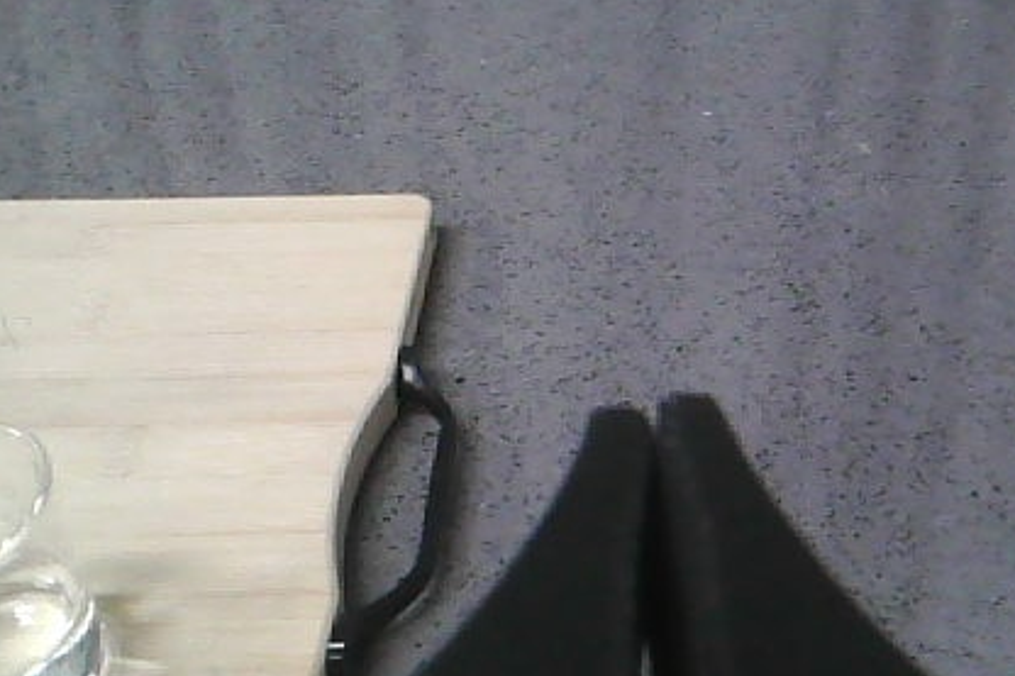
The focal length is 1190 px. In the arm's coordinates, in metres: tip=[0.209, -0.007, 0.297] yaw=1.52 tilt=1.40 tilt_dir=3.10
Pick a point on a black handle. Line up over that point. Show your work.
Black handle: at (355, 628)
Going straight down, the gripper lands: below the picture
Gap right in the picture ~ -0.085 m
Gap up in the picture ~ 0.116 m
Picture right, in the arm's axes = (cos(yaw), sin(yaw)) = (cos(1.52), sin(1.52)) = (0.051, 0.999)
Picture up, in the arm's axes = (-sin(yaw), cos(yaw)) = (-0.999, 0.051)
Move = gap right * picture right + gap up * picture up = -0.085 * (0.051, 0.999) + 0.116 * (-0.999, 0.051) = (-0.120, -0.079) m
New position = tip + move = (0.209, -0.007) + (-0.120, -0.079) = (0.089, -0.086) m
Distance to move = sqrt((-0.120)**2 + (-0.079)**2) = 0.144 m
Already lined up (within 0.02 m)? 0.144 >= 0.02, so no
